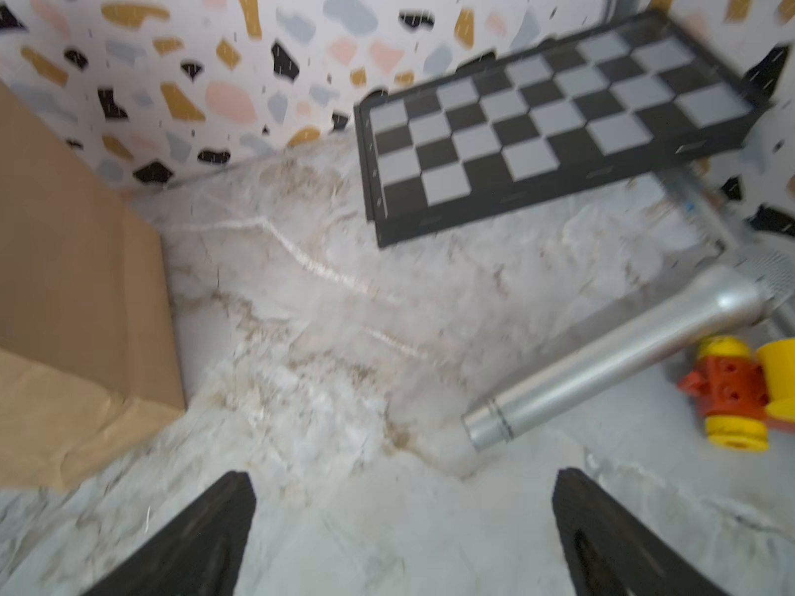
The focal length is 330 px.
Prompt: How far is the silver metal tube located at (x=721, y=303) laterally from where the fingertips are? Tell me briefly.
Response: Probably 200 mm to the right.

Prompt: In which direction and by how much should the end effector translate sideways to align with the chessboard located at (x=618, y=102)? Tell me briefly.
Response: My estimate is 199 mm to the right.

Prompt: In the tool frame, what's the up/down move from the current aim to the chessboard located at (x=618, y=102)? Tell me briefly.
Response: Nudge it 100 mm up.

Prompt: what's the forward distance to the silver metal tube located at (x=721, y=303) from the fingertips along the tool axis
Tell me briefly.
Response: The silver metal tube located at (x=721, y=303) is 127 mm ahead.

